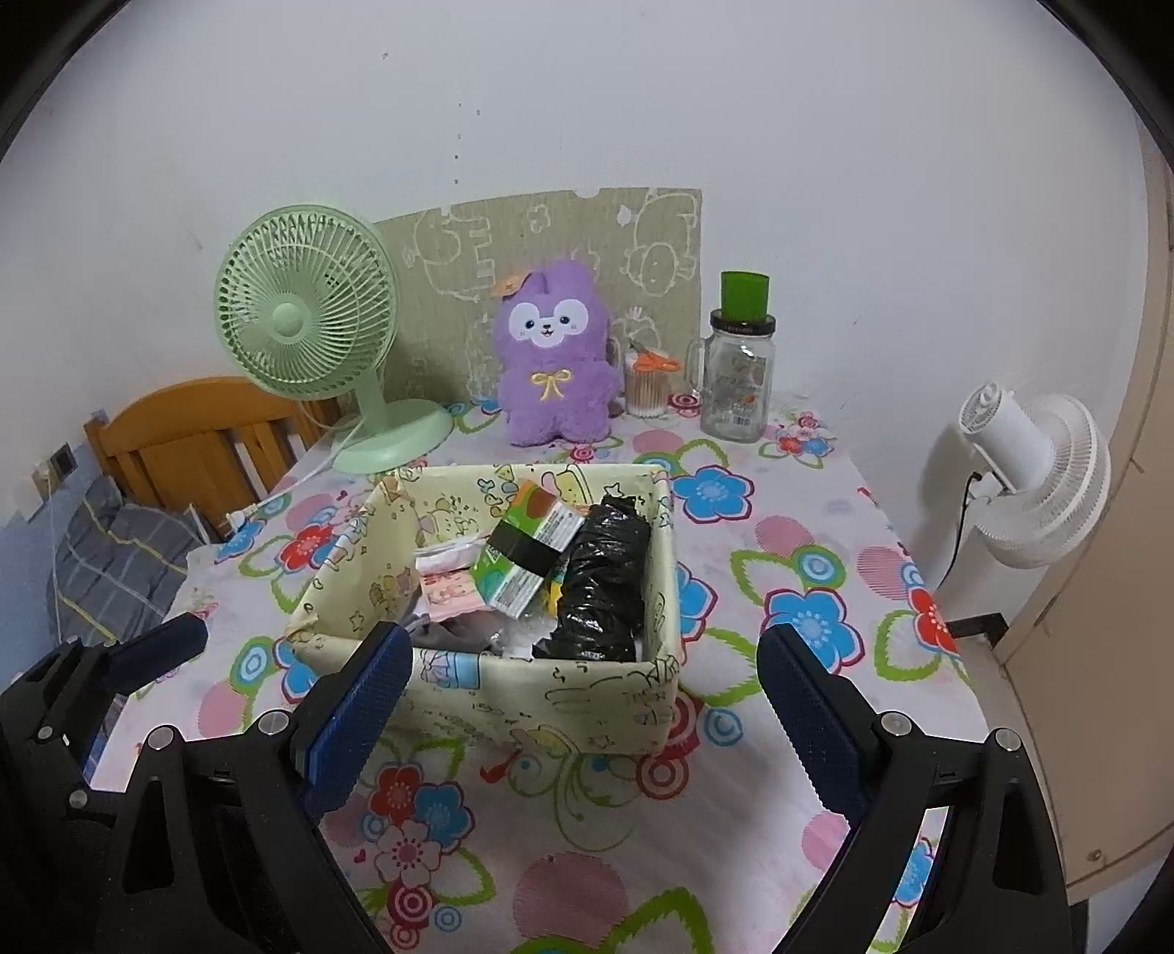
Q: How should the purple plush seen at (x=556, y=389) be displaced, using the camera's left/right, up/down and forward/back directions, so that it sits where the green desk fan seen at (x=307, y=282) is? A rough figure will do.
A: 23 cm to the left, then 8 cm up, then 15 cm back.
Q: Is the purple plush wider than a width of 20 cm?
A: No.
